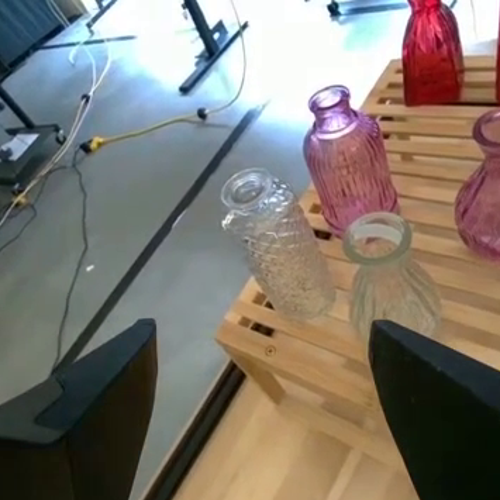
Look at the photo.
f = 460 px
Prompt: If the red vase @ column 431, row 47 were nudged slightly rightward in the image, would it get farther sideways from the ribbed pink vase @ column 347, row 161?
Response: yes

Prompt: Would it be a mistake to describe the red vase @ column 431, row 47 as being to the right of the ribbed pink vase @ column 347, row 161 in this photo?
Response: no

